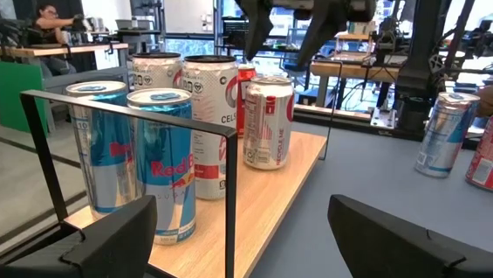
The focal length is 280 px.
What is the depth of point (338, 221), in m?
0.099
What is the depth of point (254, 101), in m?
0.364
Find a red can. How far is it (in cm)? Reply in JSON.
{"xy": [476, 177], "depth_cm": 45.5}
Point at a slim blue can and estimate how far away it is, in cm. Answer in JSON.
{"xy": [164, 147], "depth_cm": 22.1}
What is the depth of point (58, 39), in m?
3.391
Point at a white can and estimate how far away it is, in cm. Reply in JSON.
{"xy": [208, 69], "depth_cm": 26.6}
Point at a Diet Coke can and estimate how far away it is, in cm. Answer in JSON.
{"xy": [269, 104], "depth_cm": 35.7}
